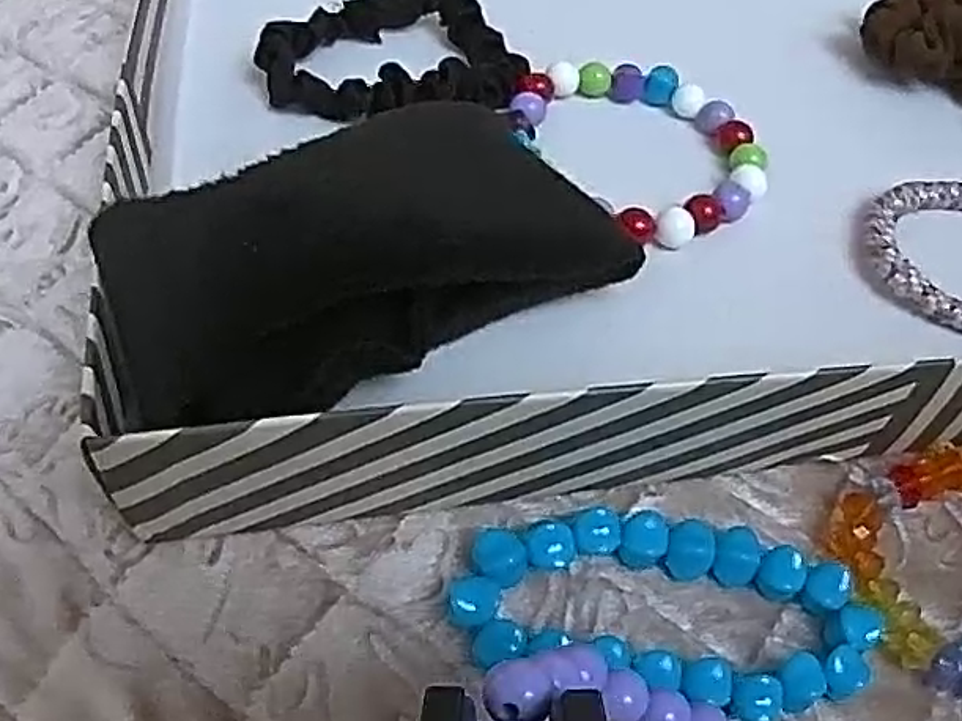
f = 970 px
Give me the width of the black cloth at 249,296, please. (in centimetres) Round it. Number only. 5
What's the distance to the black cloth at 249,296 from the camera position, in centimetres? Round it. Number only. 15
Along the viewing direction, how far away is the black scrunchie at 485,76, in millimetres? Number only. 234
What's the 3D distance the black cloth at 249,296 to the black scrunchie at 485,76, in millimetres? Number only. 116
